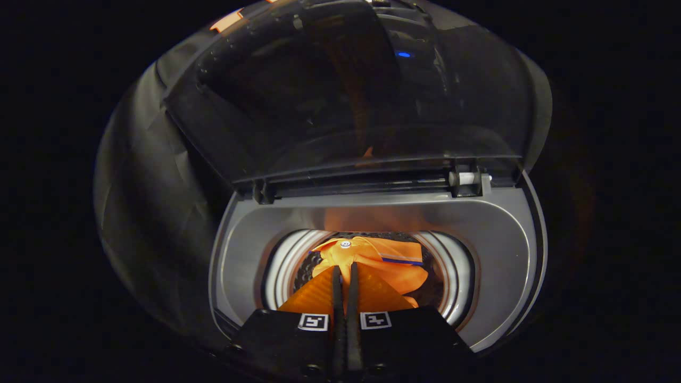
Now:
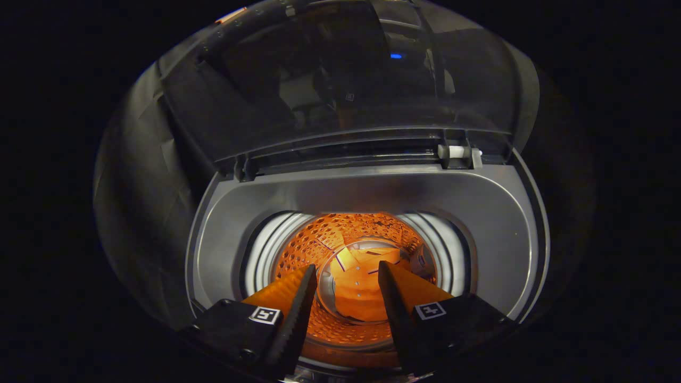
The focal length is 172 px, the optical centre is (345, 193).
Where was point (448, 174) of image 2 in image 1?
[458, 202]
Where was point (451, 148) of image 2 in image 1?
[461, 175]
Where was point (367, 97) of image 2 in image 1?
[380, 126]
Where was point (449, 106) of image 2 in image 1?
[462, 132]
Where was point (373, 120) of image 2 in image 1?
[386, 148]
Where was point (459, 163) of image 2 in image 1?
[469, 189]
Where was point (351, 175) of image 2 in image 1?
[367, 202]
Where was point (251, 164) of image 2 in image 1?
[269, 187]
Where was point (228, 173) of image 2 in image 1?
[246, 193]
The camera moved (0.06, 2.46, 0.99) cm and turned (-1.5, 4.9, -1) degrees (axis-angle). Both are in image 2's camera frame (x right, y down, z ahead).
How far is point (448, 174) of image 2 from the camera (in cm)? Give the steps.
In image 1: (458, 202)
Lens distortion: too large to triangulate
Depth ≈ 12.5 cm
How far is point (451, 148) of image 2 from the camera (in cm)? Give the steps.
In image 1: (461, 175)
Lens distortion: too large to triangulate
Depth ≈ 12.2 cm
